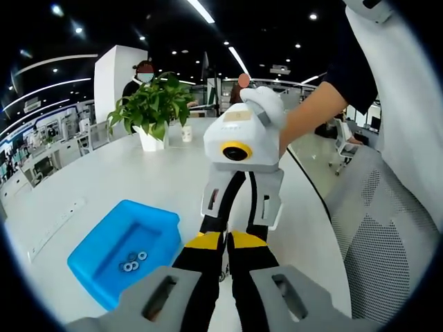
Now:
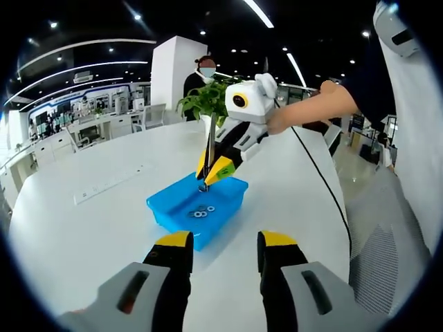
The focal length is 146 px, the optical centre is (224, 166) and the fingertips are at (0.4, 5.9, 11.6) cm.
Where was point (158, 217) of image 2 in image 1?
[83, 281]
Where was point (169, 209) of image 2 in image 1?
[96, 266]
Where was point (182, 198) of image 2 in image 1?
[110, 246]
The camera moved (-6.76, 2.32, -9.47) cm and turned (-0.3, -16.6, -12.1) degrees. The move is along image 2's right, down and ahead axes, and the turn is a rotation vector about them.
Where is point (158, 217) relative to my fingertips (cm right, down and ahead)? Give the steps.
Same point in image 1: (83, 281)
Lens distortion: too large to triangulate
Depth ≈ 21.4 cm
Right of the camera ≈ -10.9 cm
Down from the camera ≈ 8.4 cm
Offset = (right, down, depth) − fingertips = (-10.9, 8.4, 21.4) − (0.4, 5.9, 11.6) = (-11.3, 2.5, 9.8) cm
Would the fingertips close on that exact spot? no
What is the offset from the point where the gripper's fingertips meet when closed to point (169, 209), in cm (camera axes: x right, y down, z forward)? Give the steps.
Same point in image 1: (96, 266)
Lens distortion: too large to triangulate
Depth ≈ 27.2 cm
Right of the camera ≈ -10.9 cm
Down from the camera ≈ 8.5 cm
Offset = (right, down, depth) − fingertips = (-10.9, 8.5, 27.2) − (0.4, 5.9, 11.6) = (-11.3, 2.6, 15.6) cm
Would the fingertips close on that exact spot? no
